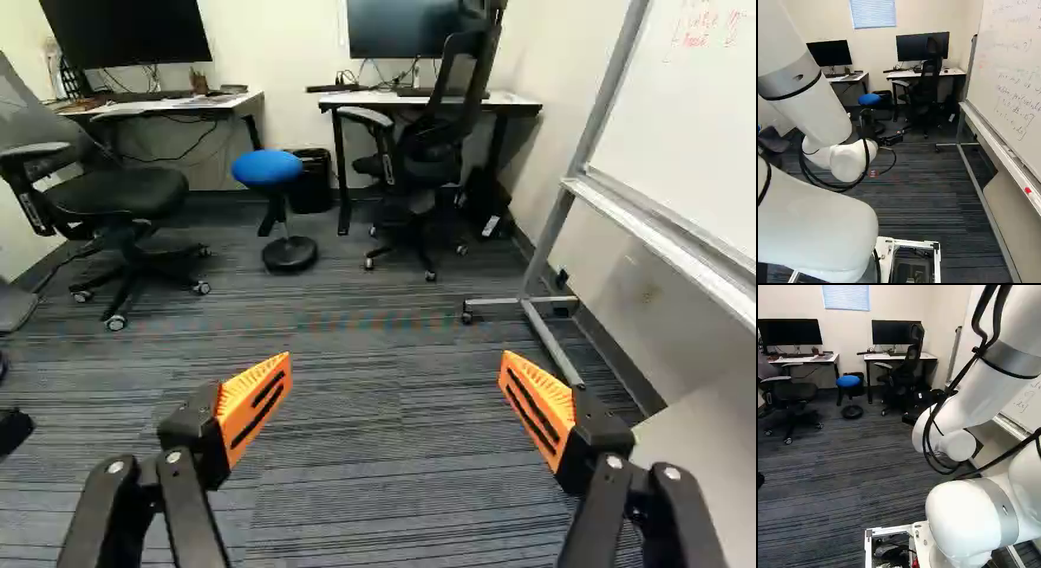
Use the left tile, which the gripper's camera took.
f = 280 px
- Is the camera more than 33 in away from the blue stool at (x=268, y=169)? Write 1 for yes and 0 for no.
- 1
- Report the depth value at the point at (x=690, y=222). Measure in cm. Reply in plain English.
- The point at (x=690, y=222) appears at a camera distance of 60.5 cm.
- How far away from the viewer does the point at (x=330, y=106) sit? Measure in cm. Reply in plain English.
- The camera sees the point at (x=330, y=106) at a depth of 143.9 cm.
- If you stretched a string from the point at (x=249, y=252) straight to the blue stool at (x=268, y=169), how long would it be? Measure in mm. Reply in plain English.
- The 3D distance between the point at (x=249, y=252) and the blue stool at (x=268, y=169) comes to 690 mm.
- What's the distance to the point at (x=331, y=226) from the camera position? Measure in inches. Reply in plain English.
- In this image, the depth of the point at (x=331, y=226) is roughly 81.1 in.
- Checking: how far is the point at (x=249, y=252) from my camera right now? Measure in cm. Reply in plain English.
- The distance between the lens and the point at (x=249, y=252) is 177.1 cm.
